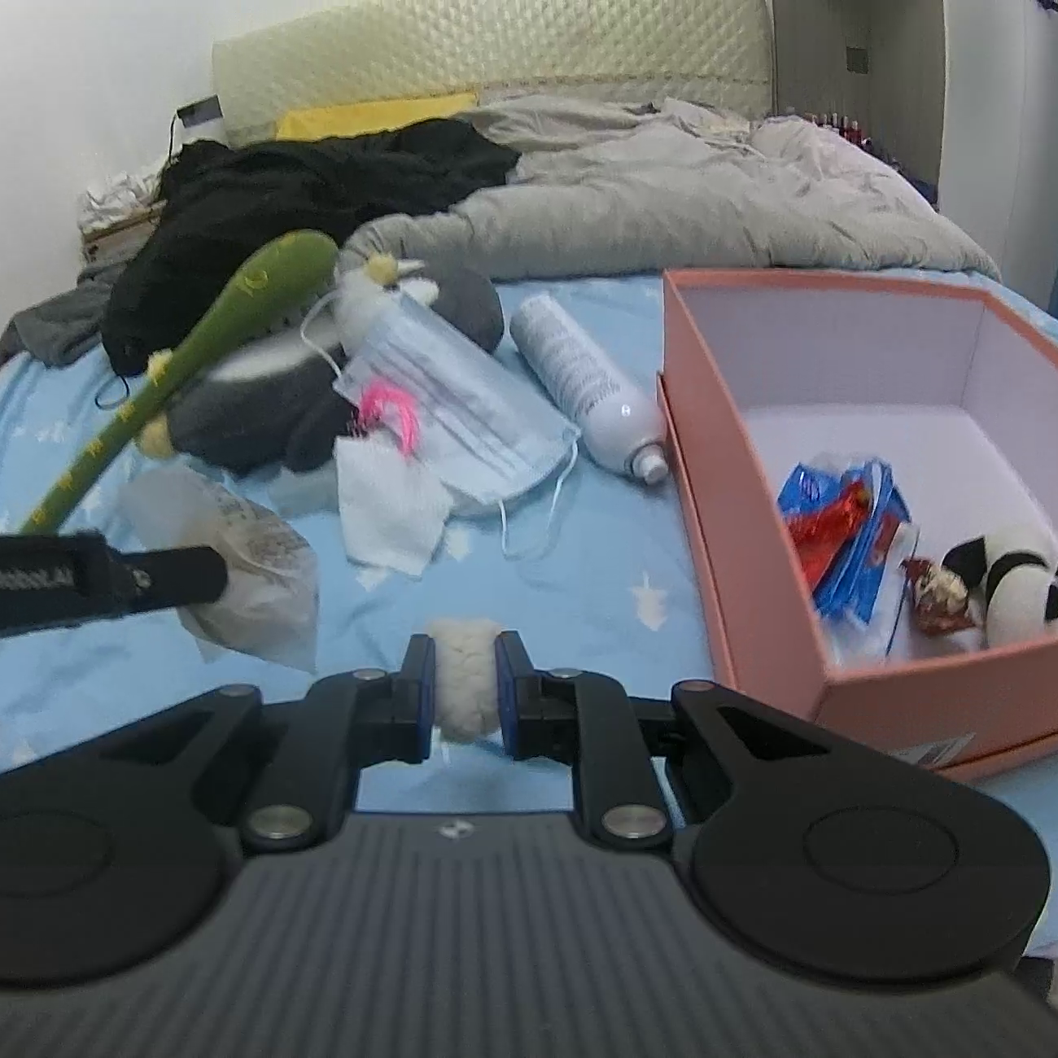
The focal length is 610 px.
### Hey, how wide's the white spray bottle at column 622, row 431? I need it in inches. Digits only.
2.1

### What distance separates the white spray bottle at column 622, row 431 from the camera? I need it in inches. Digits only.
15.3

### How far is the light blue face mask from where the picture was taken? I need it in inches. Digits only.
17.0

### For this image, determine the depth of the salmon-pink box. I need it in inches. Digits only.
16.7

